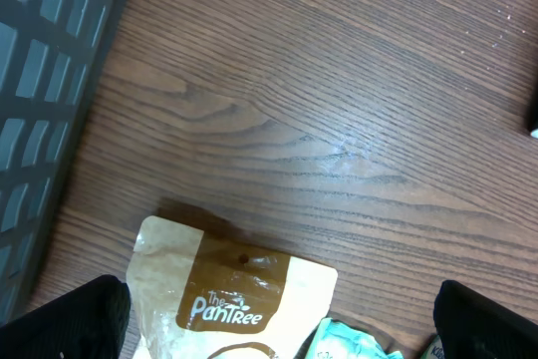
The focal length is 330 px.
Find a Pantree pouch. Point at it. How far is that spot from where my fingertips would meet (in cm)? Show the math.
Where the fingertips would meet: at (275, 294), depth ≈ 9.5 cm
Pantree pouch: at (231, 298), depth ≈ 22.8 cm
Forward = object depth − fingertip depth = 22.8 − 9.5 = 13.3 cm
Right of the fingertips ≈ -3.2 cm
Down from the fingertips ≈ 5.0 cm
Total distance = √(forward² + right² + down²) = √(13.3² + (-3.2)² + 5.0²) = 14.6 cm
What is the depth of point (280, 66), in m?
0.246
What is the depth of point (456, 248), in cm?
26.9
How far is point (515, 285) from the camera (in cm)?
27.6
